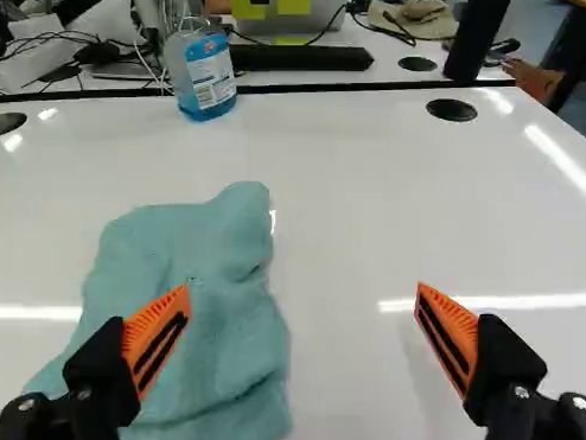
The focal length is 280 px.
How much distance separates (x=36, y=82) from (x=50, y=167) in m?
0.38

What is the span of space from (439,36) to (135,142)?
0.83 metres

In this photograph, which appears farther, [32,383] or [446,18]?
[446,18]

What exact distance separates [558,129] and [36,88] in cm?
102.6

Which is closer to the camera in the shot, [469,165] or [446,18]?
[469,165]

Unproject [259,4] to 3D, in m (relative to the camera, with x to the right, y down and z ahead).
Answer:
(-0.074, -0.470, 0.629)

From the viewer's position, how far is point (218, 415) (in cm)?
18.8

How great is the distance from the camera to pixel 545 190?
36.9 centimetres

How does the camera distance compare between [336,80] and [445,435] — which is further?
[336,80]

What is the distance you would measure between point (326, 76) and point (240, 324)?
1.942 feet

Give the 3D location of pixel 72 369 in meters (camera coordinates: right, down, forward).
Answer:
(-0.081, 0.055, 0.102)

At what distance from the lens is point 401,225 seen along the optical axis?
1.083 ft

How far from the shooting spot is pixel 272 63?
657mm

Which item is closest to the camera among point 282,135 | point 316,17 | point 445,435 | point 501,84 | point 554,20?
point 445,435

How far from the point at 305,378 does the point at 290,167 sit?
28.1cm

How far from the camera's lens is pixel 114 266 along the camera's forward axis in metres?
0.26

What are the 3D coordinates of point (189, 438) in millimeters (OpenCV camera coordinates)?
(-68, 143, 179)

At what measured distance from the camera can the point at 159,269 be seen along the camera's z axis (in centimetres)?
25.9

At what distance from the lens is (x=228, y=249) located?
0.27 meters

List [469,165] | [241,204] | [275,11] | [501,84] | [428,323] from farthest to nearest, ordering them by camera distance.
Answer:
[275,11], [501,84], [469,165], [241,204], [428,323]

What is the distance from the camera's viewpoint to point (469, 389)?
0.12 m

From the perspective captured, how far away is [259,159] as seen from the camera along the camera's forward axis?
1.411ft

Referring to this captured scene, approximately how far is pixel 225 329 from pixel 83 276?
177 mm
